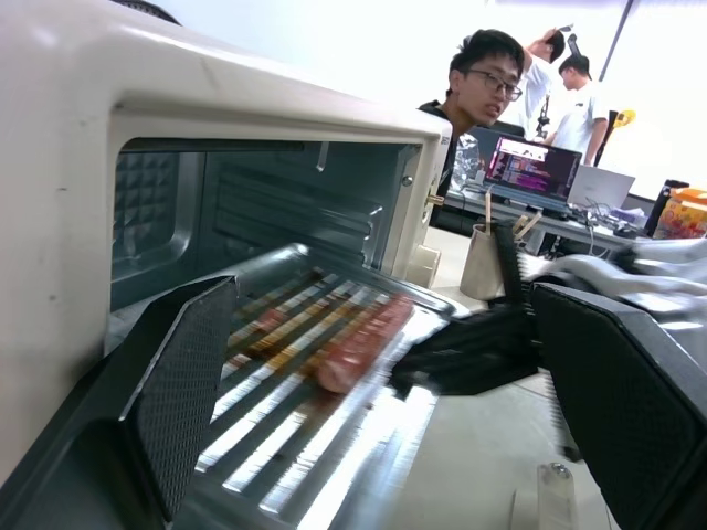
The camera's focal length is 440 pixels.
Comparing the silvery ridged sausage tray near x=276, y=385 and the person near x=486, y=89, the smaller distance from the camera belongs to the silvery ridged sausage tray.
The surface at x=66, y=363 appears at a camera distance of 7.5 cm.
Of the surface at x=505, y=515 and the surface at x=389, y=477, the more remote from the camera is the surface at x=505, y=515.
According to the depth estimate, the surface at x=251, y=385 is 20.3 cm from the camera.
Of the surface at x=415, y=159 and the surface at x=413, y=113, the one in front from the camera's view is the surface at x=413, y=113.
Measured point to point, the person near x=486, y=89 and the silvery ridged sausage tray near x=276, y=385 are 95.7 cm apart.
